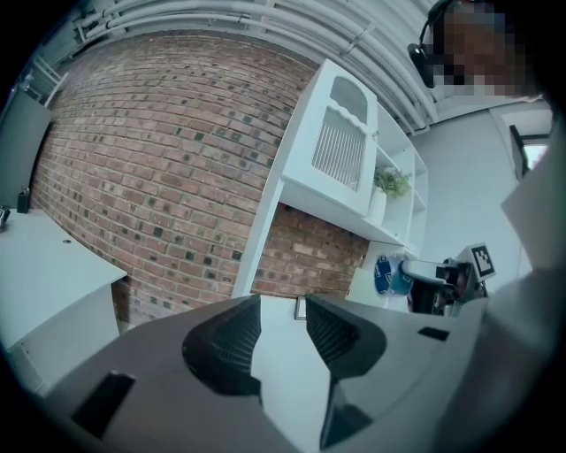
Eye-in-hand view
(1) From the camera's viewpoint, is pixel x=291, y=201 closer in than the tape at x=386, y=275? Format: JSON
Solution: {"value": false}
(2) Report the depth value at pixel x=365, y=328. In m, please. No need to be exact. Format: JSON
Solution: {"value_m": 0.05}
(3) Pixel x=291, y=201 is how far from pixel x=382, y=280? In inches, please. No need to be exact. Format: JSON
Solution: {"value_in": 15}
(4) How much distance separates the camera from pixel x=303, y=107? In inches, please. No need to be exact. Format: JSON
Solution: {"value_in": 14}
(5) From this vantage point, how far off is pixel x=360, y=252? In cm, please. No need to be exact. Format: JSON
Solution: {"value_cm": 86}
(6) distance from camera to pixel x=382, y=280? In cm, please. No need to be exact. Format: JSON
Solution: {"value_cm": 25}
